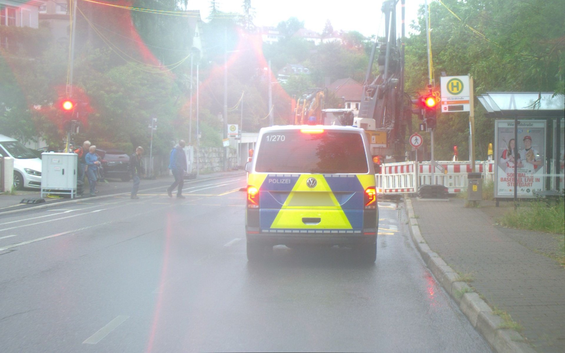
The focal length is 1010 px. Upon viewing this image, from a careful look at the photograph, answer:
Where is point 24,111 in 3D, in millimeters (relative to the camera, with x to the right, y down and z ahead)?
(-8939, -2144, 35239)

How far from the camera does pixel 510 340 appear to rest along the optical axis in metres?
7.54

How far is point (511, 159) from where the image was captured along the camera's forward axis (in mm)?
25668

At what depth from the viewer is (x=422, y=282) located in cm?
1212

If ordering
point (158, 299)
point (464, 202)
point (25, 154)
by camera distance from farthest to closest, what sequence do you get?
point (25, 154) > point (464, 202) > point (158, 299)

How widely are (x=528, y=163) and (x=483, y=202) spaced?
4.93 ft

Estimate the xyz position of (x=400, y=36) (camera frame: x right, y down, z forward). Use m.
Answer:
(7.65, -8.71, 64.60)

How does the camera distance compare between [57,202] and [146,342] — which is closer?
[146,342]

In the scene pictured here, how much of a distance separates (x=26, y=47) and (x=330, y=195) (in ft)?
110

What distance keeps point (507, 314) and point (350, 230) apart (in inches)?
199

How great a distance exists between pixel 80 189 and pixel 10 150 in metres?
5.29

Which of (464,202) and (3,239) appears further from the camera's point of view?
(464,202)

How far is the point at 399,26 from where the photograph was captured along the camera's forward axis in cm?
6447

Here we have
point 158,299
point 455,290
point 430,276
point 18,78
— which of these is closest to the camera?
point 158,299

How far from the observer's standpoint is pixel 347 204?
13.5 m

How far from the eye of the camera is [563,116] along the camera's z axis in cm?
2544

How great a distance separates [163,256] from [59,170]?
52.0ft

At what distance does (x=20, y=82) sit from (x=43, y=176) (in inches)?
262

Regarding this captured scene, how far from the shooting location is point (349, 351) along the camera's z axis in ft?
25.3

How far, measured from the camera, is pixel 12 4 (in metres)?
49.6

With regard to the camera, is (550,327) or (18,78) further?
(18,78)

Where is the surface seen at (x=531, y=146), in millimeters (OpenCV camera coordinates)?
(6376, -662, 25579)

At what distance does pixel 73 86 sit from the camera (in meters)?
36.4
